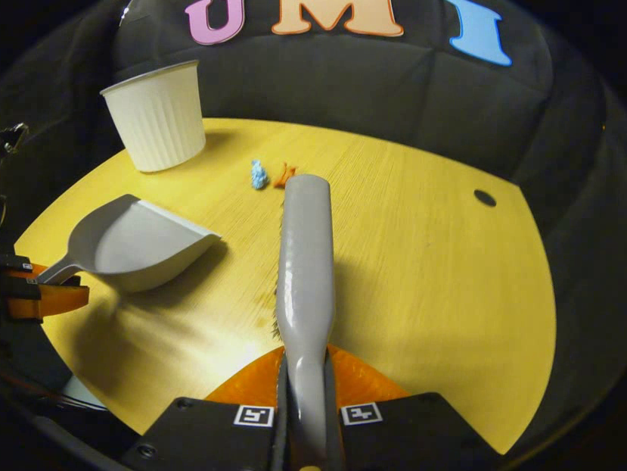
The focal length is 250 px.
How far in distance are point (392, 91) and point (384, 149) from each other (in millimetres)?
198

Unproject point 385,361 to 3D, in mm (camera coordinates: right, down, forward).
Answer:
(72, 139, 201)

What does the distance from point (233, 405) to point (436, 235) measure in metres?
0.349

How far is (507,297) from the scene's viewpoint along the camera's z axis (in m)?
0.255

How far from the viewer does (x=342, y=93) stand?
0.555 meters

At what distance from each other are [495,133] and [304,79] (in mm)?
547

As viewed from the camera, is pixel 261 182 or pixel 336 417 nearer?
pixel 336 417

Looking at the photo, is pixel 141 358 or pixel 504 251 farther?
pixel 504 251

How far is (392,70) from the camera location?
0.453m

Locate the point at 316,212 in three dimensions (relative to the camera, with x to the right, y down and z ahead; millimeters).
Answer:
(2, -17, 153)

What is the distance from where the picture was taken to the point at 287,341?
0.111 m

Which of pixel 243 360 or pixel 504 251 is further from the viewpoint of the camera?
pixel 504 251

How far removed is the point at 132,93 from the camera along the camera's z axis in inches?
10.67

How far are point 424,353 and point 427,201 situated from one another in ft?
0.952

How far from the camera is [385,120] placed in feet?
1.878

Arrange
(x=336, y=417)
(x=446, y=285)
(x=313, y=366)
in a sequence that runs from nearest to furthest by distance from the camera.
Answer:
(x=336, y=417) → (x=313, y=366) → (x=446, y=285)

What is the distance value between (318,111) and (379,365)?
2.254ft

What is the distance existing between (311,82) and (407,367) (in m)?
0.727

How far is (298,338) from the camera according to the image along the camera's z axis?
0.358 feet

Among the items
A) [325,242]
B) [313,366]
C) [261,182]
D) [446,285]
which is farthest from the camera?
[261,182]

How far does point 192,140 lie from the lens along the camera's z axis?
45.3 centimetres

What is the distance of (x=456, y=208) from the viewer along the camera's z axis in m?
0.387

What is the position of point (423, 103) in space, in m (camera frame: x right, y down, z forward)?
(0.290, -0.390, 0.497)
